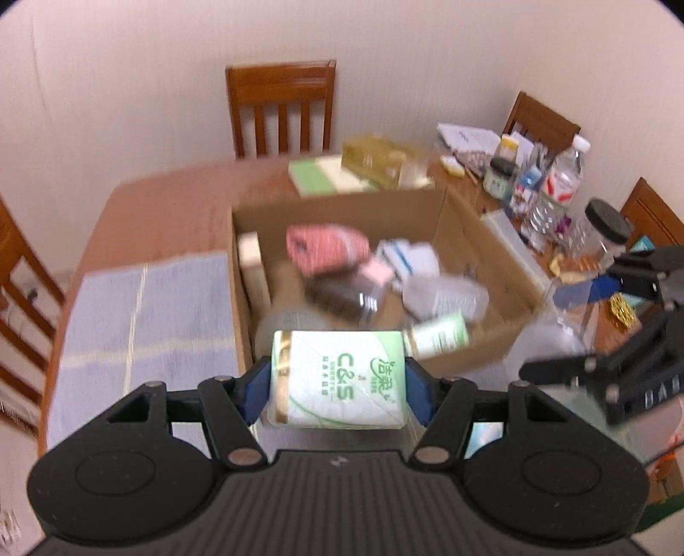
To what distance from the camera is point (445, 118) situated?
1.202 metres

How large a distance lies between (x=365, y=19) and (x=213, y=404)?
48.40 inches

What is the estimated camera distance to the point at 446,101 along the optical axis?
1137 millimetres

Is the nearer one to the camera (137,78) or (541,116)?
(137,78)

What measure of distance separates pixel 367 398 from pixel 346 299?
0.222m

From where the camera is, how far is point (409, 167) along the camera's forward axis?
495 mm

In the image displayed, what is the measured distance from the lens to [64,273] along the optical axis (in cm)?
121.8

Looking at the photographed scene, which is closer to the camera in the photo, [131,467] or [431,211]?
[131,467]

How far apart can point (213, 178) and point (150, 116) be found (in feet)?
2.200

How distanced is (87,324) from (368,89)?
117.1cm

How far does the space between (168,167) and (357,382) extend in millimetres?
1263

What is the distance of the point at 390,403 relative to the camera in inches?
4.77

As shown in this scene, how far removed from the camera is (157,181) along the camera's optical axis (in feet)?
1.840

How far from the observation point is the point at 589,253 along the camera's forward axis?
38.4cm

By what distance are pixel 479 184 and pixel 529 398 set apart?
65.9 cm

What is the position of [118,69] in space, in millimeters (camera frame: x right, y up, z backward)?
(-760, 754, -698)

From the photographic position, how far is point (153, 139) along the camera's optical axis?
0.953 metres

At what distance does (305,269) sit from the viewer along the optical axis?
334 mm

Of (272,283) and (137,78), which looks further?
(137,78)

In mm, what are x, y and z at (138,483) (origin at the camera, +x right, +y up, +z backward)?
(-39, -38, -44)

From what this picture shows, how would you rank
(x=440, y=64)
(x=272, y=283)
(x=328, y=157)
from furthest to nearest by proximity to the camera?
(x=440, y=64) > (x=328, y=157) > (x=272, y=283)

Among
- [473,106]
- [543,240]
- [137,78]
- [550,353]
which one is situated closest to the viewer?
[550,353]

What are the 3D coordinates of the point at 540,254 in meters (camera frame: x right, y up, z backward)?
(0.365, 0.061, -0.493)
